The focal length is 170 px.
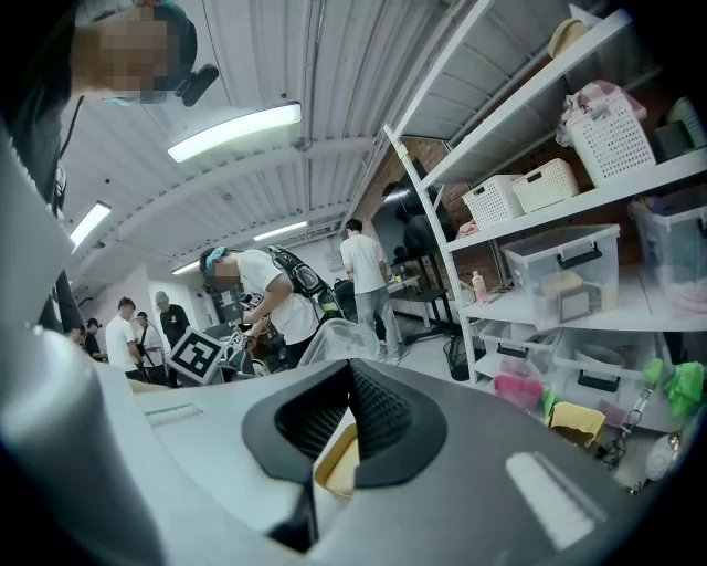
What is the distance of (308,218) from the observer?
346.5 cm

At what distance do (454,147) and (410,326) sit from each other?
2.187 meters

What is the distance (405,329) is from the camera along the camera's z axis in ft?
7.431

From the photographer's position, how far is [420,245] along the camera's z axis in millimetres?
1404

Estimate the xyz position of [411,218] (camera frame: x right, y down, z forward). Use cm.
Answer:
(51.9, -52.6, 135.4)

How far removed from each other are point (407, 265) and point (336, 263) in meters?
2.331

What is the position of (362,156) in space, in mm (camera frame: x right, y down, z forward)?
(178, -1916, 2268)

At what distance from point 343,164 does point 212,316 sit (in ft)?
16.255

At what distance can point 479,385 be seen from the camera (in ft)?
2.817

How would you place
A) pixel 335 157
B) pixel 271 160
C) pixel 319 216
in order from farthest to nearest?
pixel 319 216, pixel 335 157, pixel 271 160

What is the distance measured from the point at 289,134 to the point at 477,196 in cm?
199.7

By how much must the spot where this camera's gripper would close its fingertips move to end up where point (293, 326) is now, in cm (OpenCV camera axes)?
(-32.5, 21.9, 80.1)

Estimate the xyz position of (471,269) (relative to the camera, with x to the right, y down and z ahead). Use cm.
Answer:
(113.1, -9.3, 138.3)

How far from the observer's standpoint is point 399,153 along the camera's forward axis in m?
0.943

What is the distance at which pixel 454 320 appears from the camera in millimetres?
1729

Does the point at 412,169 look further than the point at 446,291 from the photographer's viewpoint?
No

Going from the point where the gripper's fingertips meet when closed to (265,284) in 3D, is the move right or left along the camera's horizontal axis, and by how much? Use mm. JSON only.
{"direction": "left", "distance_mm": 425}

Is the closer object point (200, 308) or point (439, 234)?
point (439, 234)

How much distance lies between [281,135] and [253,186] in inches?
37.34

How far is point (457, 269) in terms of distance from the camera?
5.069ft

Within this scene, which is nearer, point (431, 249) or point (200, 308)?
point (431, 249)

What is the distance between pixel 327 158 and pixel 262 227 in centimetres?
203.7

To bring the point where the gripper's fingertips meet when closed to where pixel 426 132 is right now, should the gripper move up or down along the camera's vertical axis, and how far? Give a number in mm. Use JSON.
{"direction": "up", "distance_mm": 1100}

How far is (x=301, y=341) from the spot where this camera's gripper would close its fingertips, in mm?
896

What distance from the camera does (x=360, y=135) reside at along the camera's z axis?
184.2 cm

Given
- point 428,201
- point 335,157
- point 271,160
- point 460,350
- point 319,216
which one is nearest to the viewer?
point 428,201

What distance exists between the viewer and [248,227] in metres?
3.101
